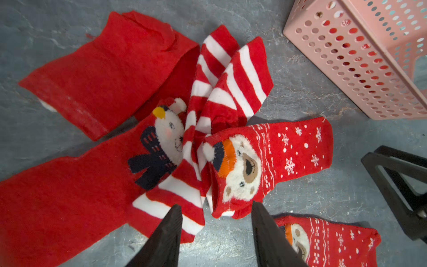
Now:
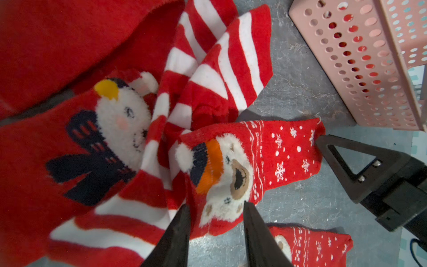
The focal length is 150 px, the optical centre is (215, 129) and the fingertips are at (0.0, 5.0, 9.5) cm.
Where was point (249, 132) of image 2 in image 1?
[256, 133]
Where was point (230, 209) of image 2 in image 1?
[245, 191]
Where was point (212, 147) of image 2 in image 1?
[227, 144]
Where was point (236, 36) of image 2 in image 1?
[238, 63]
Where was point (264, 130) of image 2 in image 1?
[270, 131]
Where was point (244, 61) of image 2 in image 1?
[247, 79]
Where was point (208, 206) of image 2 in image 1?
[227, 188]
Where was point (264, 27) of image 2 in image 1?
[259, 53]
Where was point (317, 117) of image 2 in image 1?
[321, 116]
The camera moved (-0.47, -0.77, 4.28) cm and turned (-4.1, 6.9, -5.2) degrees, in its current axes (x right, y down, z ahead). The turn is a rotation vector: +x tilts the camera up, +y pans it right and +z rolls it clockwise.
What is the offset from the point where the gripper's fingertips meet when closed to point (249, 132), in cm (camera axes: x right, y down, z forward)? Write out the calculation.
In image 1: (256, 133)
Lens distortion: small
With the camera's turn undone = (256, 133) rotated by (4.1, -6.9, 5.2) degrees = (237, 125)
Parallax in x = 237 - 249 = -12 px
Pixels from centre = 237 - 215 = 22 px
Depth = (focal length * move right - pixels from centre * move ahead) / parallax = (150 * (-0.47) - 22 * 4.28) / (-12) = (-70.5 - 94.16) / (-12) = -164.66 / (-12) = 13.7 cm
Right of the camera = (x - centre x) * depth / focal length = (249 - 215) * 13.7 / 150 = 3.1 cm
Down from the camera = (y - centre y) * depth / focal length = (132 - 129) * 13.7 / 150 = 0.3 cm
From the fingertips = (right, down, depth) - fingertips = (3.1, 0.3, 13.7) - (0.0, 5.0, 9.5) = (3.1, -4.7, 4.2) cm
Is that point where the fingertips would close? no
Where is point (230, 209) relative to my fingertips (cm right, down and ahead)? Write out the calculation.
In image 1: (245, 191)
Lens distortion: small
With the camera's turn undone = (245, 191) rotated by (4.1, -6.9, 5.2) degrees = (221, 180)
Parallax in y = 180 - 209 = -29 px
Pixels from centre = 180 - 129 = 51 px
Depth = (focal length * move down - pixels from centre * move ahead) / parallax = (150 * (-0.77) - 51 * 4.28) / (-29) = (-115.5 - 218.28) / (-29) = -333.78 / (-29) = 11.5 cm
Right of the camera ≈ 1.2 cm
Down from the camera ≈ 5.8 cm
From the fingertips = (right, down, depth) - fingertips = (1.2, 5.8, 11.5) - (0.0, 5.0, 9.5) = (1.2, 0.8, 2.0) cm
Is that point where the fingertips would close? maybe
